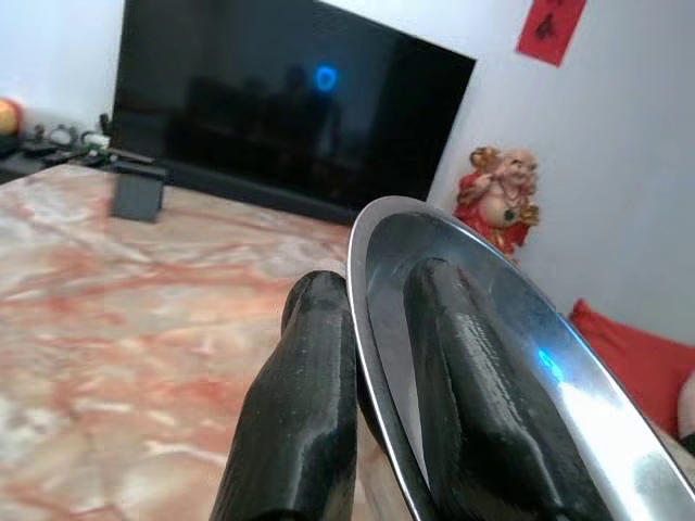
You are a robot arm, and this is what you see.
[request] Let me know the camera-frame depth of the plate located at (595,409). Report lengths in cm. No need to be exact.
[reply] I'd say 20 cm.
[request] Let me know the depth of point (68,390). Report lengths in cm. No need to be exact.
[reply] I'd say 32 cm.
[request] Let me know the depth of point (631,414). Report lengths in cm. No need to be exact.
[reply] I'd say 20 cm.
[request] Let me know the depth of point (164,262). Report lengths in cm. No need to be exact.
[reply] I'd say 55 cm.
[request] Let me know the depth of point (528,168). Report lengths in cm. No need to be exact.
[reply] I'd say 146 cm.
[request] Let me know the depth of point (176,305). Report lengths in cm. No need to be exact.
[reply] I'd say 47 cm.
